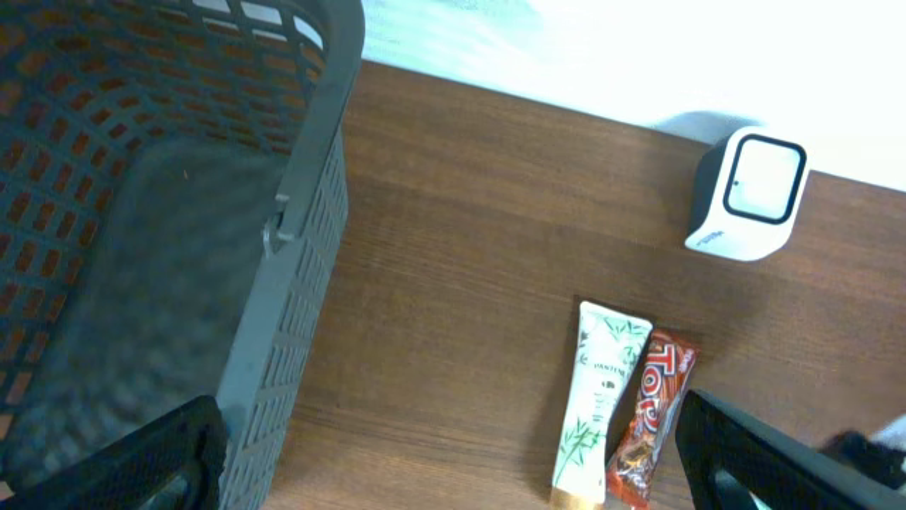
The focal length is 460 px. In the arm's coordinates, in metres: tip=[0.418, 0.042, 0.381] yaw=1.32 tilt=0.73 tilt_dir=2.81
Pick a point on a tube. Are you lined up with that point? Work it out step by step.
Tube: pixel (615, 332)
Where the gripper would land, going straight down: (426, 391)
Error right in the image ≈ 0.198 m
Error up in the image ≈ 0.062 m
Image right, in the arm's axes = (cos(yaw), sin(yaw)) = (cos(1.32), sin(1.32)) = (0.248, 0.969)
Image up, in the arm's axes = (-sin(yaw), cos(yaw)) = (-0.969, 0.248)
Move = error right × image right + error up × image up = 0.198 × (0.248, 0.969) + 0.062 × (-0.969, 0.248) = (-0.011, 0.207) m
New position = tip + move = (0.418, 0.042) + (-0.011, 0.207) = (0.407, 0.249) m
Length of the move = √((-0.011)² + 0.207²) = 0.207 m
Lined up (within 0.02 m)? 0.207 ≥ 0.02, so no
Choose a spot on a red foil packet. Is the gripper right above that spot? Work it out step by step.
Red foil packet: pixel (671, 354)
Where the gripper would land, going straight down: (426, 391)
Error right in the image ≈ 0.251 m
Error up in the image ≈ 0.039 m
Image right, in the arm's axes = (cos(yaw), sin(yaw)) = (cos(1.32), sin(1.32)) = (0.248, 0.969)
Image up, in the arm's axes = (-sin(yaw), cos(yaw)) = (-0.969, 0.248)
Move = error right × image right + error up × image up = 0.251 × (0.248, 0.969) + 0.039 × (-0.969, 0.248) = (0.024, 0.253) m
New position = tip + move = (0.418, 0.042) + (0.024, 0.253) = (0.442, 0.295) m
Length of the move = √(0.024² + 0.253²) = 0.254 m
Lined up (within 0.02 m)? 0.254 ≥ 0.02, so no
